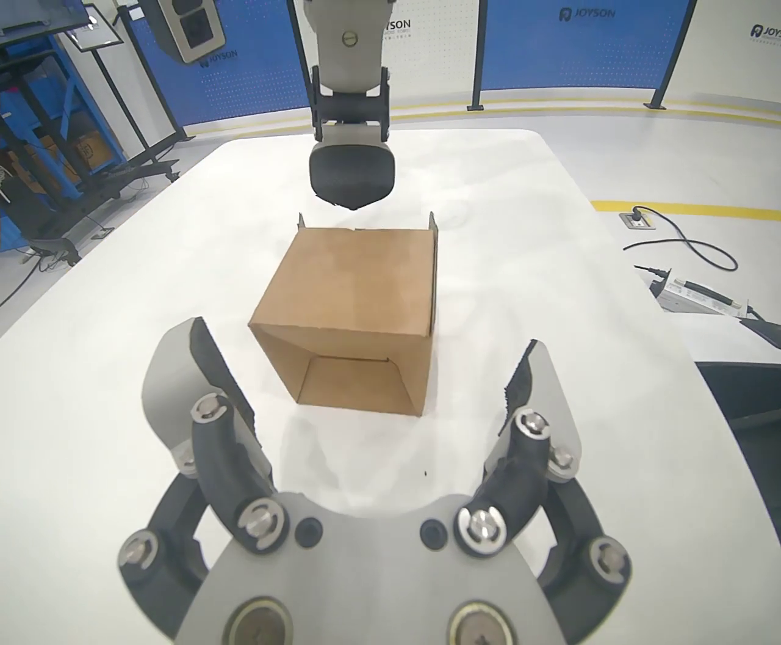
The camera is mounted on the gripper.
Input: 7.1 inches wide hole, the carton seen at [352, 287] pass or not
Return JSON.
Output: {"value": true}
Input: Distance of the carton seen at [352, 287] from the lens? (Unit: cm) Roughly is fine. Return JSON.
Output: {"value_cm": 14}
